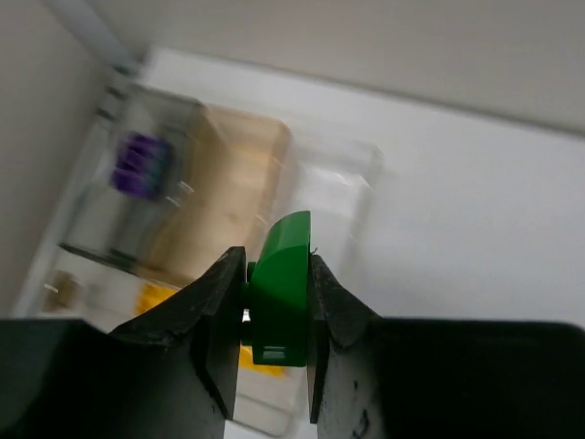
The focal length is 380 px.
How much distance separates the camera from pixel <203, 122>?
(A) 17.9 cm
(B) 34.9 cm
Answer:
B
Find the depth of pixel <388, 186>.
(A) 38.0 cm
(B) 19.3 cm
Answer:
A
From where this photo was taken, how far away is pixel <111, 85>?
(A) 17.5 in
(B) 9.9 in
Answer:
A
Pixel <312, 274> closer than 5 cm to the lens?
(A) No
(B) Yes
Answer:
A
